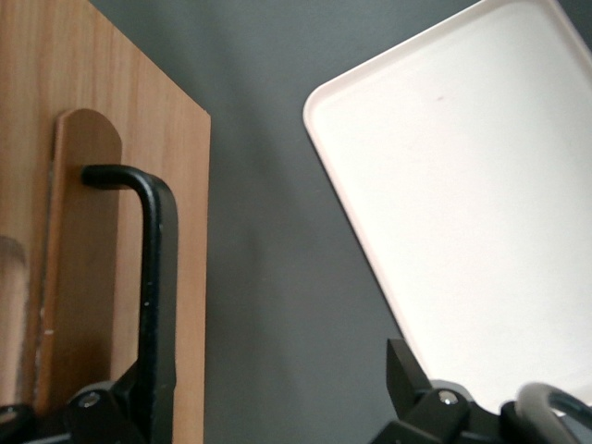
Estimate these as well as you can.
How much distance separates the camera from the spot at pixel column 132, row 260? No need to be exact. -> 17 centimeters
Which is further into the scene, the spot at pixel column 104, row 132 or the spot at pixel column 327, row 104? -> The spot at pixel column 327, row 104
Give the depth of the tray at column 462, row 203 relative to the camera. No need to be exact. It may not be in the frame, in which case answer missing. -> 34 centimeters
